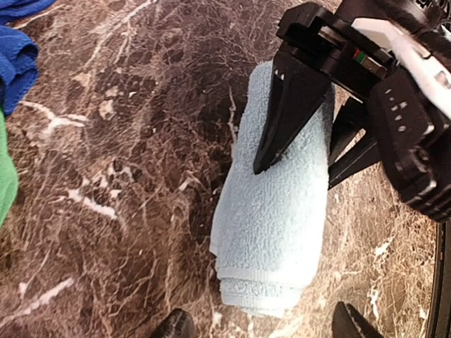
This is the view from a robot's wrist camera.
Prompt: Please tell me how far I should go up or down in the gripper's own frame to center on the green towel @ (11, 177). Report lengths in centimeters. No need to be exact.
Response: up 3

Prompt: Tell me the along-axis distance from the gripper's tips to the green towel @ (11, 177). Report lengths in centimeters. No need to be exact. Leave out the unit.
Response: 6

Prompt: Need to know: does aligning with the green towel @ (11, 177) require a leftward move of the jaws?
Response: yes

